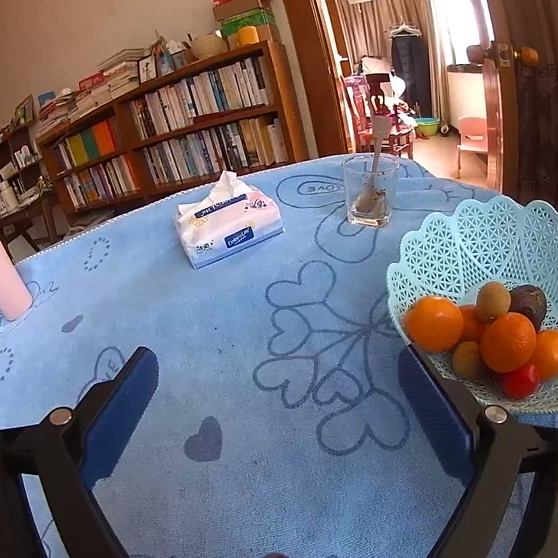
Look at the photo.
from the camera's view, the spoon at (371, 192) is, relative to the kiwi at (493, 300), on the left.
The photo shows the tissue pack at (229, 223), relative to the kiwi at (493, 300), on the left.
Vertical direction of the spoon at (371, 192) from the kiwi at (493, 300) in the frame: up
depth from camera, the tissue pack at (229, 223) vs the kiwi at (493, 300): farther
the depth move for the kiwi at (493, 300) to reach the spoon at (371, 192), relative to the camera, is farther
